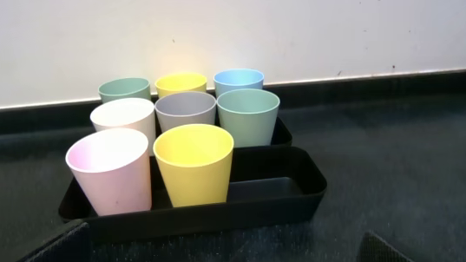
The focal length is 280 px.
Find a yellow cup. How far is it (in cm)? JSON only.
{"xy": [193, 147], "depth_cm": 29.6}
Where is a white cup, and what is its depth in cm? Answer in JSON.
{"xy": [124, 113], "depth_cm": 35.7}
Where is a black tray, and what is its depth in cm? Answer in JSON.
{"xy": [278, 185], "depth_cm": 33.5}
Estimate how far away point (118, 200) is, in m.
0.257
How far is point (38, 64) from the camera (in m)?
0.435
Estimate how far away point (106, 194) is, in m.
0.250
